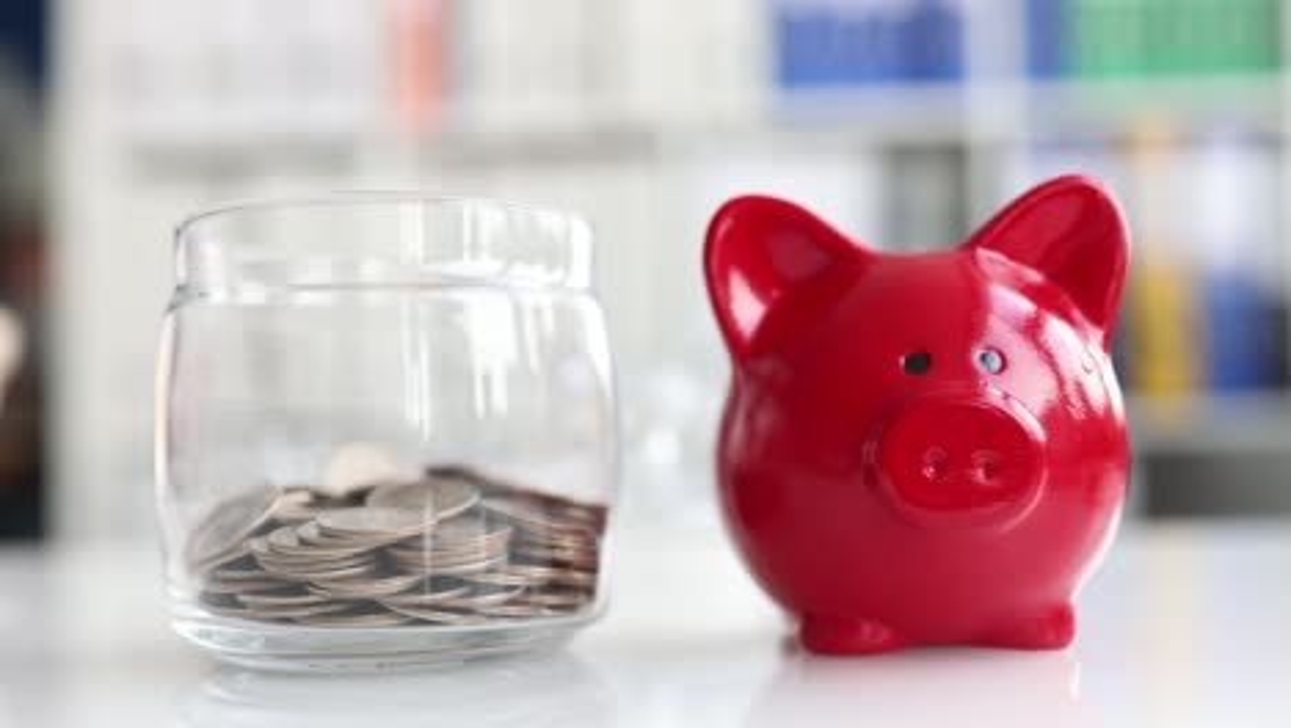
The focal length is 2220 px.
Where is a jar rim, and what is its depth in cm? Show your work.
Location: (379, 241)
Opposite edges: (175, 241), (588, 241)
Span in the image = 588 - 175 = 413 px
Actual span ≈ 9.1 cm
Depth = focal length * actual span / span in the image = 2220 * 9.1 / 413 = 48.9 cm
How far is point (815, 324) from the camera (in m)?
0.483
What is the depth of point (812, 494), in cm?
47.3
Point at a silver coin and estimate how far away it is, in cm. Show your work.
Location: (365, 585)
Opposite edges: (310, 591), (423, 580)
Span in the image = sqrt((423 - 310)^2 + (591 - 580)^2) = 114 px
Actual span ≈ 2.3 cm
Depth = focal length * actual span / span in the image = 2220 * 2.3 / 114 = 44.8 cm
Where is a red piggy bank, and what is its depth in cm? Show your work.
Location: (925, 420)
Opposite edges: (919, 641), (925, 255)
Span in the image = sqrt((925 - 919)^2 + (641 - 255)^2) = 386 px
Actual span ≈ 8.3 cm
Depth = focal length * actual span / span in the image = 2220 * 8.3 / 386 = 47.7 cm
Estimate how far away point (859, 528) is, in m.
0.470
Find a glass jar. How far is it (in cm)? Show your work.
Location: (384, 431)
Opposite edges: (335, 668), (434, 199)
Span in the image = sqrt((434 - 335)^2 + (668 - 199)^2) = 479 px
Actual span ≈ 10.6 cm
Depth = focal length * actual span / span in the image = 2220 * 10.6 / 479 = 49.1 cm
